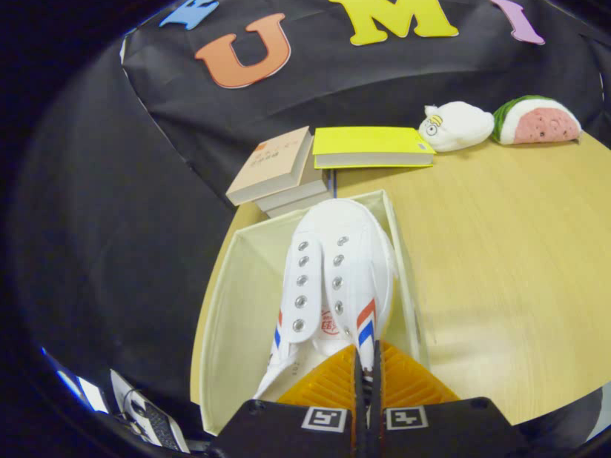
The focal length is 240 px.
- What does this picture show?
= A gripper with orange fingers is at a white shoe over an open, pale box on a wooden table, with books and two plush toys behind it and colorful letters on a black backdrop.
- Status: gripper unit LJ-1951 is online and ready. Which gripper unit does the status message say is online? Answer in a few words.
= LJ-1951
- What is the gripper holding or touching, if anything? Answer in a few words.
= A white shoe
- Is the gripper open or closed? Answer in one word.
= Closed
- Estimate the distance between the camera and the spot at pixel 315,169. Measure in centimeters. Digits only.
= 46.5
